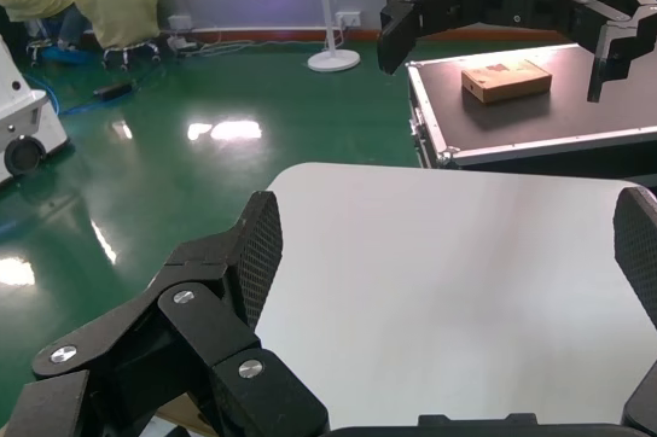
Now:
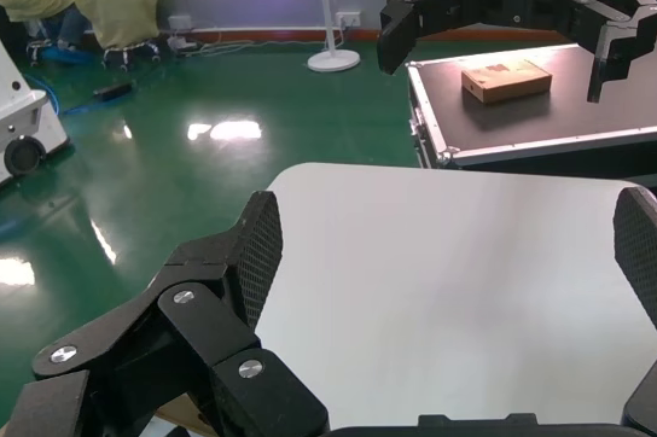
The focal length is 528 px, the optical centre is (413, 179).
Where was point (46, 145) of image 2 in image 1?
[46, 145]
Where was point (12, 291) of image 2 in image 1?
[12, 291]
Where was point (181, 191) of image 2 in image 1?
[181, 191]
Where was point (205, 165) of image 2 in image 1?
[205, 165]
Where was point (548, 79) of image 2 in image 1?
[548, 78]
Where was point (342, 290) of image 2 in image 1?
[342, 290]
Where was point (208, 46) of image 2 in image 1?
[208, 46]
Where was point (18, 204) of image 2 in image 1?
[18, 204]
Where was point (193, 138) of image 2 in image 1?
[194, 138]
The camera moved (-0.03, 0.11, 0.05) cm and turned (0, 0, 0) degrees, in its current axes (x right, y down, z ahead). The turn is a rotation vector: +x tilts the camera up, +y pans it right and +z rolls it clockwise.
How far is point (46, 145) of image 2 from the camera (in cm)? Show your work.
In image 1: (46, 145)
Lens distortion: small
With the camera's turn undone = (46, 145) rotated by (0, 0, 0) degrees = (46, 145)
Parallax in x = 46 - 46 = 0 px, too small to triangulate
Depth: about 254.3 cm
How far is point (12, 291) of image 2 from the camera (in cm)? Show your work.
In image 1: (12, 291)
Lens distortion: small
With the camera's turn undone = (12, 291) rotated by (0, 0, 0) degrees = (12, 291)
Parallax in x = 12 - 12 = 0 px, too small to triangulate
Depth: about 181.2 cm
